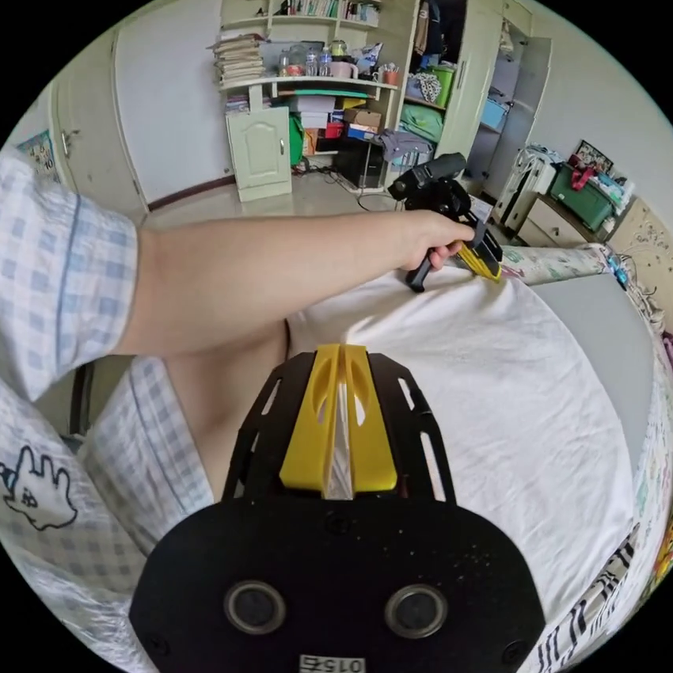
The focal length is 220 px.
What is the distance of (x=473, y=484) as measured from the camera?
0.132 m

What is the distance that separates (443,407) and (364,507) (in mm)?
152

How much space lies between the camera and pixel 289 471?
0.059 metres

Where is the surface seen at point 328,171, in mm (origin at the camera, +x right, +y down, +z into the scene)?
(-74, -1441, 1664)

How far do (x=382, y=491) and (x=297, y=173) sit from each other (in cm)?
216.5

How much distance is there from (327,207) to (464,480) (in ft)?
5.037

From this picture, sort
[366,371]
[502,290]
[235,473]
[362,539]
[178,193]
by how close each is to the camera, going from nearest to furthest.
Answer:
[362,539] → [235,473] → [366,371] → [502,290] → [178,193]

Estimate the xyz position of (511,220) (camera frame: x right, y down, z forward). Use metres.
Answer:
(1.315, -0.909, 1.260)

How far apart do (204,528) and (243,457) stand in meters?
0.027

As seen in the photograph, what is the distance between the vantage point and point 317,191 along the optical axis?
1.474m

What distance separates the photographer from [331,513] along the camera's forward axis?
44 millimetres

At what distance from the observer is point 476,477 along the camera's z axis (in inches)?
5.31

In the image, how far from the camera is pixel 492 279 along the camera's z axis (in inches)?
11.00

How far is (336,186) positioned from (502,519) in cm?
193.5

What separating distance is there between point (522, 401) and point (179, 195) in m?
2.508

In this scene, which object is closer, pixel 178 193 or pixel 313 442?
pixel 313 442

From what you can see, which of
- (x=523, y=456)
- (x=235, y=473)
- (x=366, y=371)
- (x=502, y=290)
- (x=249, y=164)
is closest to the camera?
(x=235, y=473)

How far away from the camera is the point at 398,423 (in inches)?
2.87

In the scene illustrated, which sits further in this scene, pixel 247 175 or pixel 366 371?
pixel 247 175

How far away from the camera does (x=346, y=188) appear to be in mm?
1498

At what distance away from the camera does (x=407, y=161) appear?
150.1cm

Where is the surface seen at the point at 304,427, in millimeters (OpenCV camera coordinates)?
(-11, 31, 73)
